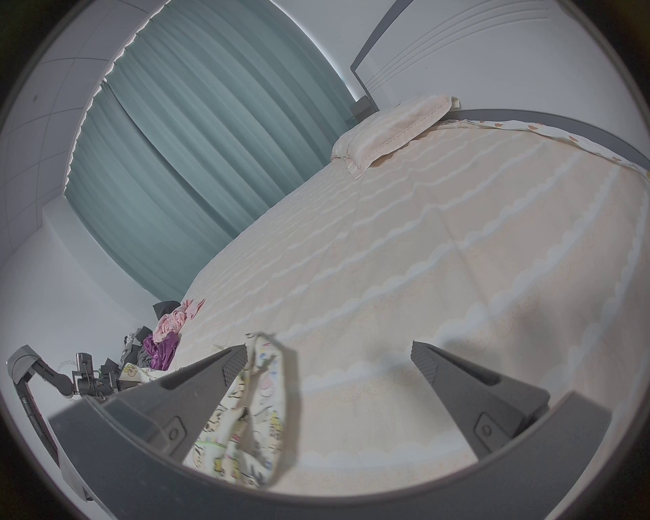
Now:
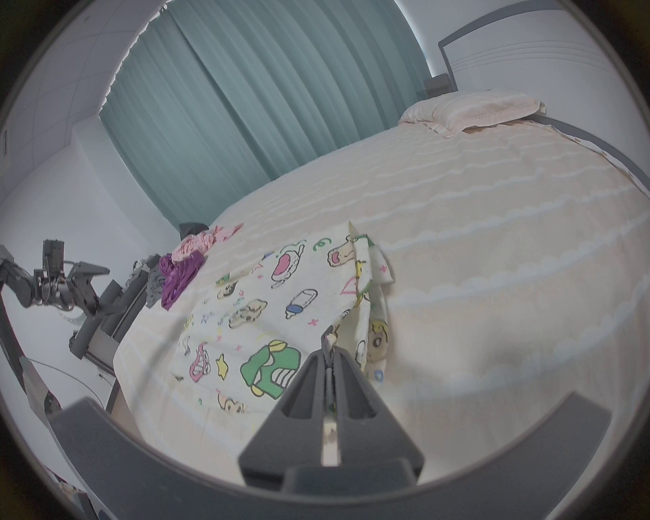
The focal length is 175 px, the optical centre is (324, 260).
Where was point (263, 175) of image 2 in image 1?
[225, 234]
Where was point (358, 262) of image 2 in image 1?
hidden
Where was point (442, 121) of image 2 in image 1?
[353, 158]
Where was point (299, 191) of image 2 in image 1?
[241, 262]
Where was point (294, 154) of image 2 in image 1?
[247, 210]
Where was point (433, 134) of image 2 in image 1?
[347, 176]
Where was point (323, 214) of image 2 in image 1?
[247, 298]
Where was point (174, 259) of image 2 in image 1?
[155, 340]
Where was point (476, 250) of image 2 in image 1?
[322, 346]
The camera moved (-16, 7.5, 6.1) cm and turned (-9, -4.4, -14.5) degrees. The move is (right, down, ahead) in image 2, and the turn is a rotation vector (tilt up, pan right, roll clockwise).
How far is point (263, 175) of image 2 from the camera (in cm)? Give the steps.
Match in image 1: (225, 234)
Lens distortion: too large to triangulate
Depth by eye ≈ 148.6 cm
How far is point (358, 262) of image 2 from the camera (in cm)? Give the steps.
Match in image 1: hidden, so can't triangulate
Depth by eye ≈ 15.2 cm
